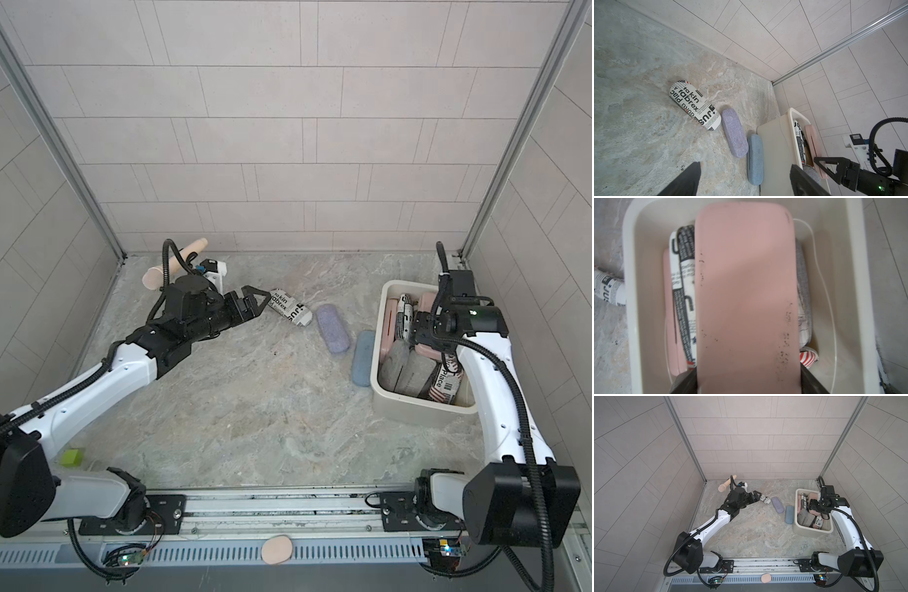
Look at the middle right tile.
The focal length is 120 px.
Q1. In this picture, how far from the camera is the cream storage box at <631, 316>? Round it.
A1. 11 centimetres

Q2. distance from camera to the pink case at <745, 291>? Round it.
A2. 8 centimetres

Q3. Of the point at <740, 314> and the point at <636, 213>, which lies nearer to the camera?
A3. The point at <740, 314>

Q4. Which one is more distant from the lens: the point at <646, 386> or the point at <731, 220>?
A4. The point at <646, 386>

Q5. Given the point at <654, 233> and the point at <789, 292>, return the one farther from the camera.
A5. The point at <654, 233>

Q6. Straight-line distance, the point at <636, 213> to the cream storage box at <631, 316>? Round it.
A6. 10 centimetres

